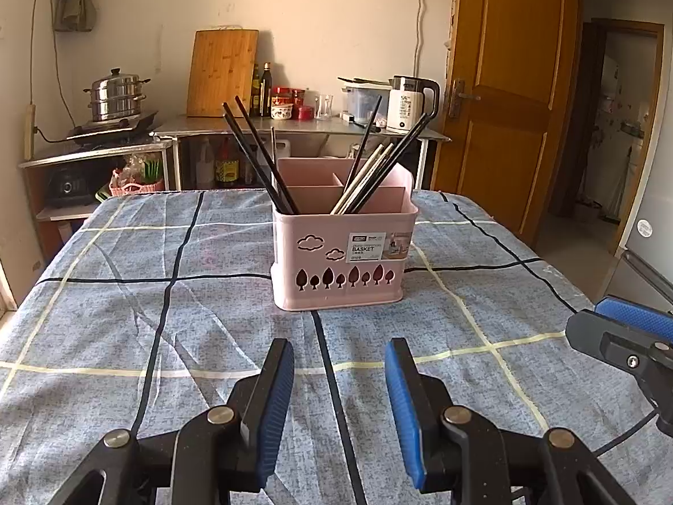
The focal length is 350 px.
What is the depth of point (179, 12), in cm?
125.1
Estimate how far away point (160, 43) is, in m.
1.30
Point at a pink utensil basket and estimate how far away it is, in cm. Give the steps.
Position in the image: (328, 260)
Opposite edges: (273, 232), (411, 238)
Span in pixels = √((411 - 273)² + (238 - 232)²) = 138 px
Actual span ≈ 14.2 cm
Depth = focal length · actual span / span in pixels = 350 · 14.2 / 138 = 36.0 cm
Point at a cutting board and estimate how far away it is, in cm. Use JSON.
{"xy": [224, 54], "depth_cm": 137.5}
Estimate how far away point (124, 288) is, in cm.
36.1
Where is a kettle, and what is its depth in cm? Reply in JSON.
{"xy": [408, 100], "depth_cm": 127.9}
